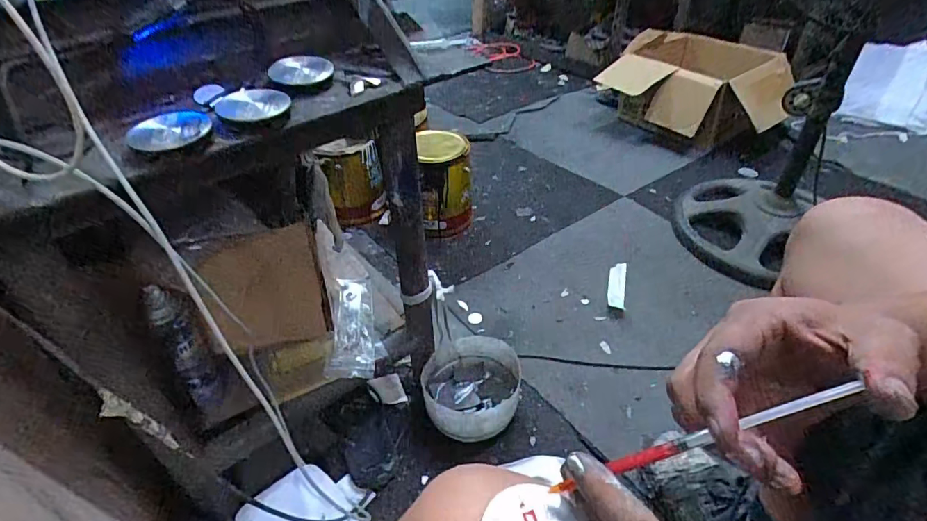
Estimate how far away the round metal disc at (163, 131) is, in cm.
35.8
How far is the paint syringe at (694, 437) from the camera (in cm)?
23.7
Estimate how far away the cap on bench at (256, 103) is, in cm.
38.8
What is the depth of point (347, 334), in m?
0.755
